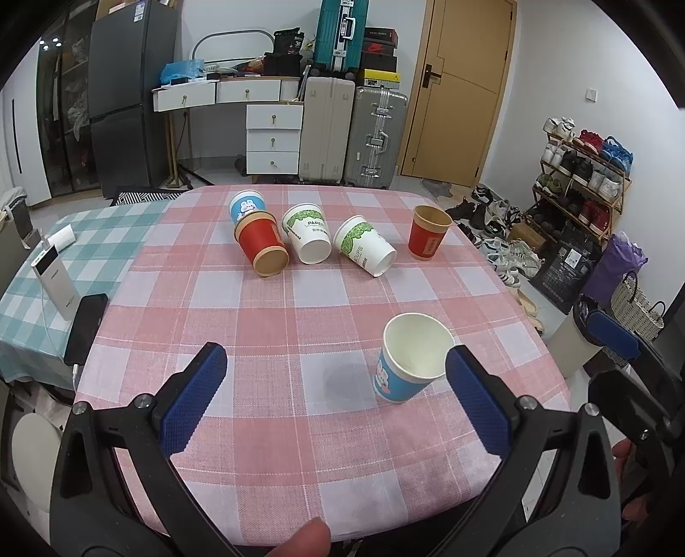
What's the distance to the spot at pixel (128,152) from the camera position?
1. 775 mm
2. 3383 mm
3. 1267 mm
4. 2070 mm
3. 1267 mm
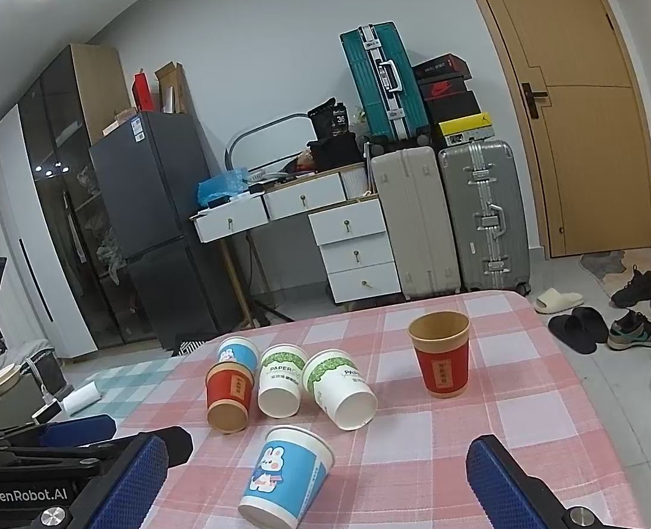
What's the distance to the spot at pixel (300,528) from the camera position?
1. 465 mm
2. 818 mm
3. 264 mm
3. 264 mm
